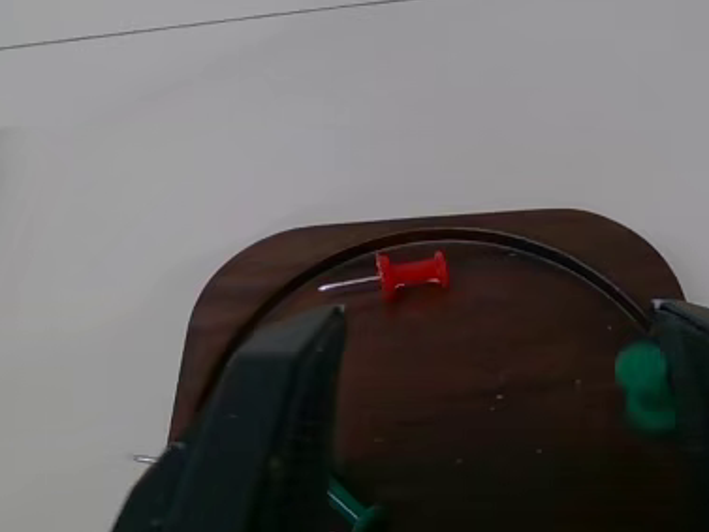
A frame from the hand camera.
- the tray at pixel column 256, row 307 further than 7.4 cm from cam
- Yes.
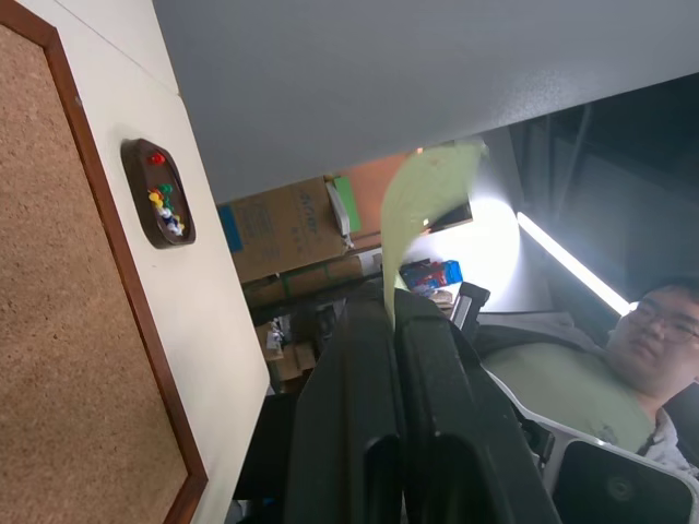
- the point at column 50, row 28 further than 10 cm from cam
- Yes.
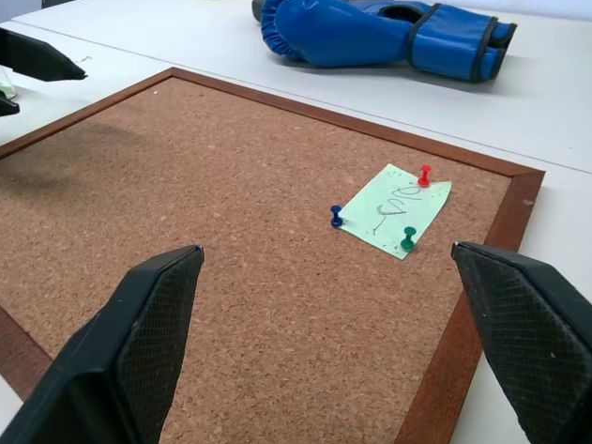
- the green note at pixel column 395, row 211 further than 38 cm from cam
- No.
